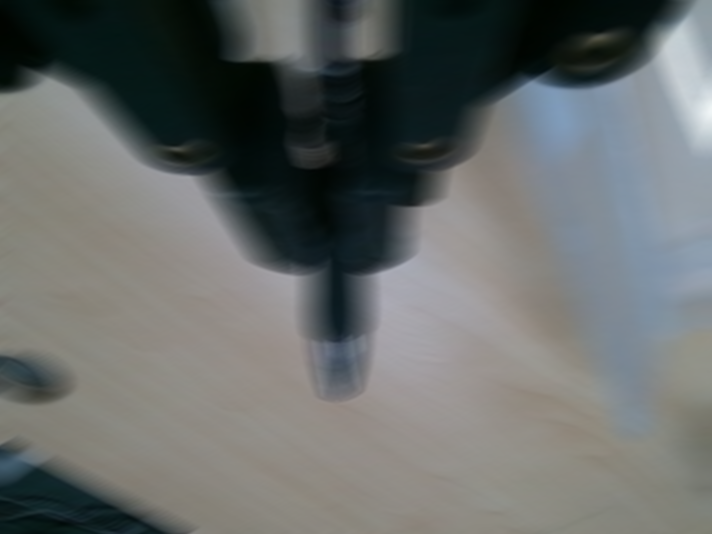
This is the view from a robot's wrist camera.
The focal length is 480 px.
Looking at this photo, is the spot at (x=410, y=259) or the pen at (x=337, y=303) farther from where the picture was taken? spot at (x=410, y=259)
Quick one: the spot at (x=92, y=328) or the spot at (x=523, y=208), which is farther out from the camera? spot at (x=92, y=328)
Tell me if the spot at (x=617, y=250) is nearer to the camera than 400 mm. Yes
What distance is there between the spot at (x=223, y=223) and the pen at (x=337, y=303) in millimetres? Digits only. 186
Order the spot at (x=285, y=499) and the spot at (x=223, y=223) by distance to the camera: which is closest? spot at (x=223, y=223)
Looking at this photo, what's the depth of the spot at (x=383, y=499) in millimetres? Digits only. 399
